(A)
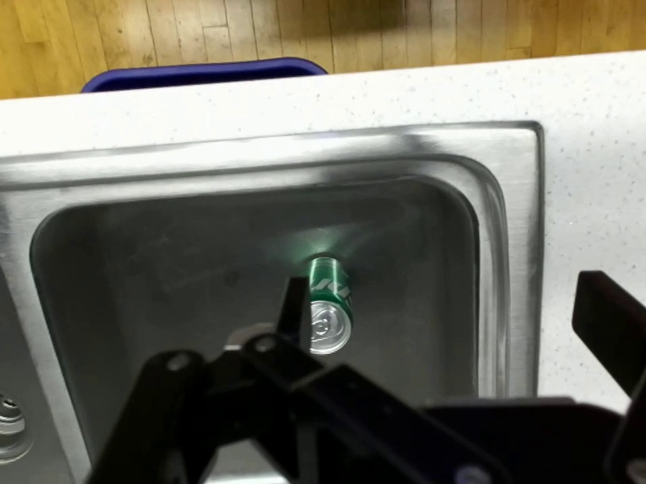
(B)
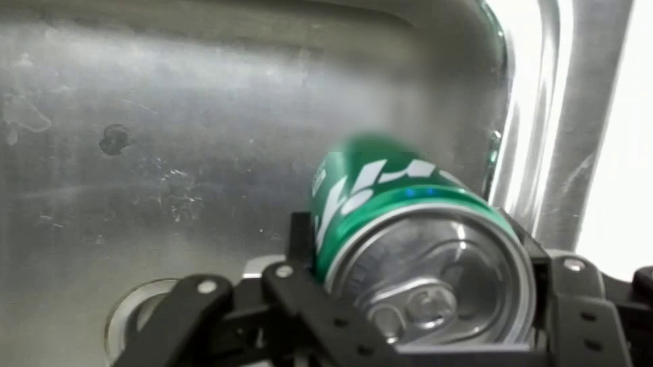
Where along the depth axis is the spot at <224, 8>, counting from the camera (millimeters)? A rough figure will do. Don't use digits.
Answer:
Three hundred forty millimetres.
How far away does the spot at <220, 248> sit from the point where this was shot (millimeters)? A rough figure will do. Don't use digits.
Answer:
Three hundred eighty-four millimetres.
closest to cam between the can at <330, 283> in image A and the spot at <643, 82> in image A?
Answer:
The spot at <643, 82> in image A.
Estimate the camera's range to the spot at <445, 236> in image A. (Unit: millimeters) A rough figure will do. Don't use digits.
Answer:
Four hundred sixty-seven millimetres.
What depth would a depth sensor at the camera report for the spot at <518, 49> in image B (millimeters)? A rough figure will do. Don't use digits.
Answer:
Two hundred forty-three millimetres.
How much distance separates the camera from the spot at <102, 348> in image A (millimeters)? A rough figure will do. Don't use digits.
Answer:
Four hundred eighty-three millimetres.
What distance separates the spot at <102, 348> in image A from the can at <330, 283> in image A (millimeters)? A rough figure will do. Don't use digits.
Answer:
Two hundred twenty-five millimetres.
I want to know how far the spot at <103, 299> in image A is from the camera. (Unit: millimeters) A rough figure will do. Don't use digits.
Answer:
Four hundred ninety-two millimetres.
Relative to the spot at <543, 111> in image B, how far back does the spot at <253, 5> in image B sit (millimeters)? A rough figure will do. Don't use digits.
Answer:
One hundred two millimetres.
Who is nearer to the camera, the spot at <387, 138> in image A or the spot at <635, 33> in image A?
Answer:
The spot at <387, 138> in image A.
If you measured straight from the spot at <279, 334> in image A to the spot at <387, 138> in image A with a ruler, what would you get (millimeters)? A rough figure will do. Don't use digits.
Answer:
Two hundred sixty-three millimetres.
